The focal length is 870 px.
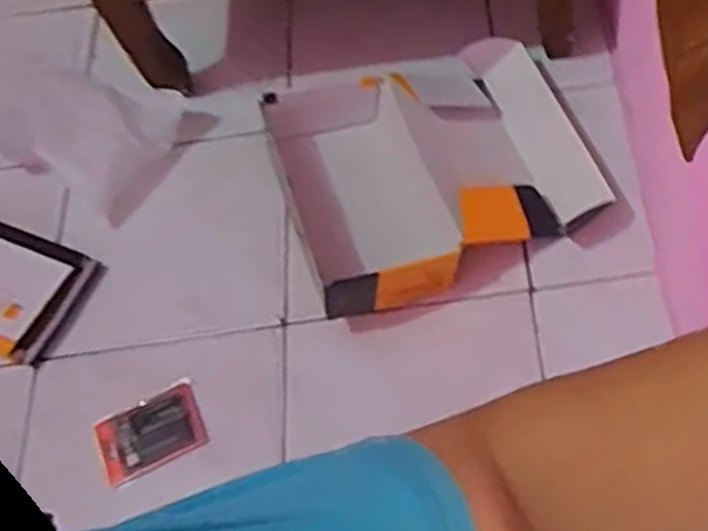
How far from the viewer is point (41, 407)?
1.114 meters

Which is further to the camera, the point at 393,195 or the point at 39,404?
the point at 393,195

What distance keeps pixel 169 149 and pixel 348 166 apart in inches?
9.71

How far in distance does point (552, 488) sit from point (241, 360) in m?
0.785

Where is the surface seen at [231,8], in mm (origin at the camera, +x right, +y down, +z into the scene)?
(-171, -372, 1279)

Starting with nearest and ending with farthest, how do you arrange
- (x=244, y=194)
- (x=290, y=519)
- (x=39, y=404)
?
(x=290, y=519), (x=39, y=404), (x=244, y=194)

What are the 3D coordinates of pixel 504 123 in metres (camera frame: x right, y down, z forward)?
(0.208, -0.198, 1.176)

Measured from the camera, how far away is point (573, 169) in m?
1.177

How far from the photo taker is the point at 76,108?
4.192 ft

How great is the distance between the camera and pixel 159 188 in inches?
49.28

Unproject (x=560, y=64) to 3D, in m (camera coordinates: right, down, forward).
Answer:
(0.293, -0.286, 1.189)

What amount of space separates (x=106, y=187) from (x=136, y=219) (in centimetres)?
6.2

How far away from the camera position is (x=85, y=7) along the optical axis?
1.468 meters

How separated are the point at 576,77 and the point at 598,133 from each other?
3.42 inches

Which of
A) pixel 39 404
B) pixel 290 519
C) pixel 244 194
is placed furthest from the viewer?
pixel 244 194

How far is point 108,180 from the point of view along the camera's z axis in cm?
125.5

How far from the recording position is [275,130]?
1205 mm

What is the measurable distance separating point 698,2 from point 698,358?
0.545 ft

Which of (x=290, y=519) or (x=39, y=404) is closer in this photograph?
(x=290, y=519)

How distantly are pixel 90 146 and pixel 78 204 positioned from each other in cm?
8.2

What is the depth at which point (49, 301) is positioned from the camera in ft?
3.914

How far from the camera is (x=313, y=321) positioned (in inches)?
43.33
